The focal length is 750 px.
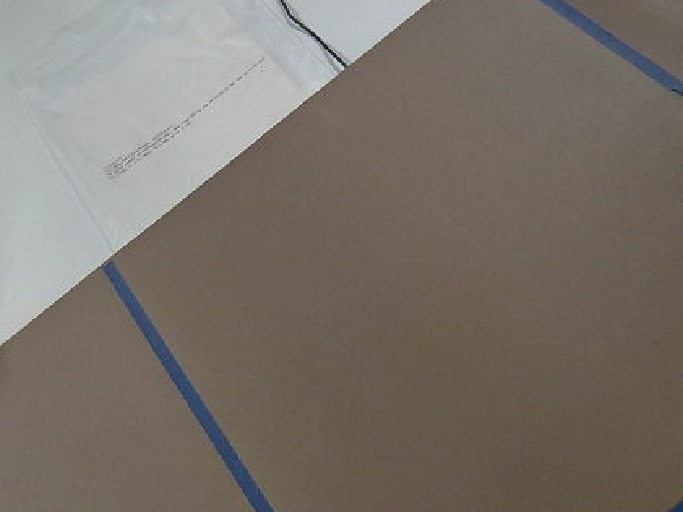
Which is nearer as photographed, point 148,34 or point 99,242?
point 99,242

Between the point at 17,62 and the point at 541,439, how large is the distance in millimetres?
749

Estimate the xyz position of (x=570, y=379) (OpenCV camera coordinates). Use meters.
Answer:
(0.143, 0.078, 0.471)

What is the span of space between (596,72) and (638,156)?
0.077 metres

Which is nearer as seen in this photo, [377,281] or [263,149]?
[377,281]

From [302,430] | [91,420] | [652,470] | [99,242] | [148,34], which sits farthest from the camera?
[148,34]

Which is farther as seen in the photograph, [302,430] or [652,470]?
[302,430]

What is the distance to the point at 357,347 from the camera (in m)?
0.518

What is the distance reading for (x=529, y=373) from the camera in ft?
1.574

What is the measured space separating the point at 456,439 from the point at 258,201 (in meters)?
0.240

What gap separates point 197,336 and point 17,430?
0.513 feet

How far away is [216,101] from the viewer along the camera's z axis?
787 mm

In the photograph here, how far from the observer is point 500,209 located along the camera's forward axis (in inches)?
21.01

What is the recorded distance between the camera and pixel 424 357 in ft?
1.648

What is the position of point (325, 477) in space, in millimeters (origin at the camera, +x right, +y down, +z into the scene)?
(-11, 144, 486)

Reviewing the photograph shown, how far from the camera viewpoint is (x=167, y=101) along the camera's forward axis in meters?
0.805

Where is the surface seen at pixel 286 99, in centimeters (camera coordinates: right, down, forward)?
(-5.5, -15.7, 76.3)

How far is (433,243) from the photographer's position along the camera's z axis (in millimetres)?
536

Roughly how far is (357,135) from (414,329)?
0.554ft

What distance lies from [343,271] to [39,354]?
0.819ft

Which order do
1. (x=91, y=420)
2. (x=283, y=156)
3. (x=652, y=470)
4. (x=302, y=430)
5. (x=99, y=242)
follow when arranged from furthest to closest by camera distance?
(x=99, y=242), (x=283, y=156), (x=91, y=420), (x=302, y=430), (x=652, y=470)

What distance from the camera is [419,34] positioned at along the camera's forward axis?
0.617 metres

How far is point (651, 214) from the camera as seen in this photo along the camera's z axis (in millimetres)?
503
